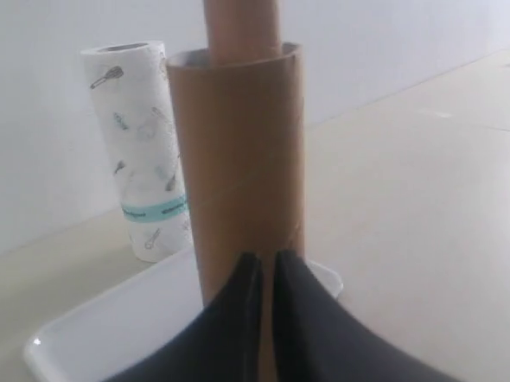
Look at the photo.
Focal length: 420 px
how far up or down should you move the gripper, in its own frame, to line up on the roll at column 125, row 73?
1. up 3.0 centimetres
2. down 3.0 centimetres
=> 1. up 3.0 centimetres
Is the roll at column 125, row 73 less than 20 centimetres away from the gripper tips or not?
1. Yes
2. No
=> 2. No
